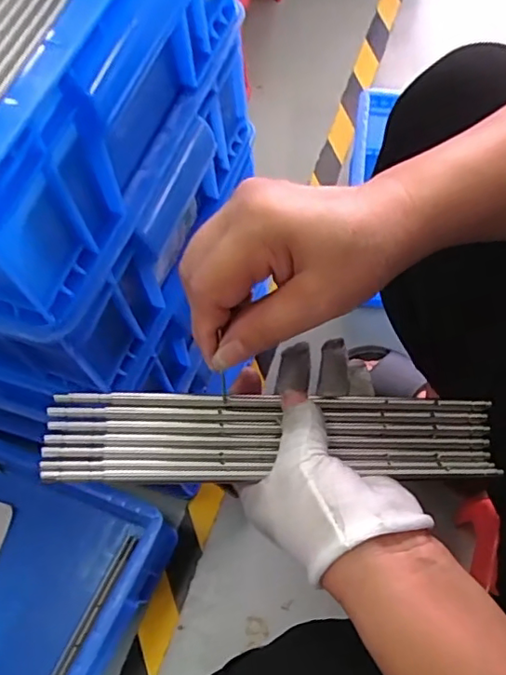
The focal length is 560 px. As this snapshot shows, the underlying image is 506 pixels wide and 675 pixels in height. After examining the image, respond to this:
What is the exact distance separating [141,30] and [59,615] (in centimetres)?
59.3

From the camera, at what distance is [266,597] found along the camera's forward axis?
63.3 centimetres

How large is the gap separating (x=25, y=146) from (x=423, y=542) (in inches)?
10.32

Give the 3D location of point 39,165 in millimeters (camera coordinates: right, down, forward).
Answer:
(-98, -76, 307)

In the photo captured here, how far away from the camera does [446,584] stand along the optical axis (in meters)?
0.236

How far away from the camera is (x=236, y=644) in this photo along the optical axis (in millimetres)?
598

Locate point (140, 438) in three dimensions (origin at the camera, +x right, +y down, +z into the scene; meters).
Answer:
(-0.057, 0.058, 0.301)

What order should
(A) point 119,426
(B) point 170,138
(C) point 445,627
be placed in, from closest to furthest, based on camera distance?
1. (C) point 445,627
2. (A) point 119,426
3. (B) point 170,138

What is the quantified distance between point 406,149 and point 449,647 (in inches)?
14.44

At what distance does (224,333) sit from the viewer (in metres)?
0.289

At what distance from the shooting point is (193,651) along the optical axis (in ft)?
1.958

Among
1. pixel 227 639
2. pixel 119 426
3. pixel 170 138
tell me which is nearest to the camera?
pixel 119 426

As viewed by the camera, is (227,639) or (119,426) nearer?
(119,426)

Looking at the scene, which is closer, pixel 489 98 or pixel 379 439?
pixel 379 439

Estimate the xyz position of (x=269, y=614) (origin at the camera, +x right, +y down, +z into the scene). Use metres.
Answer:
(0.021, 0.338, 0.621)

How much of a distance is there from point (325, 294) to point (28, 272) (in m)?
0.160

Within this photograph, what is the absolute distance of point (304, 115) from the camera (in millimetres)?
1038

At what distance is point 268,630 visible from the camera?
606mm

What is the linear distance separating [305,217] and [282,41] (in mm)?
946

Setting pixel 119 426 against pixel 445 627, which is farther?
pixel 119 426

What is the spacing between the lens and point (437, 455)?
0.316 m

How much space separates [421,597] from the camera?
229 millimetres
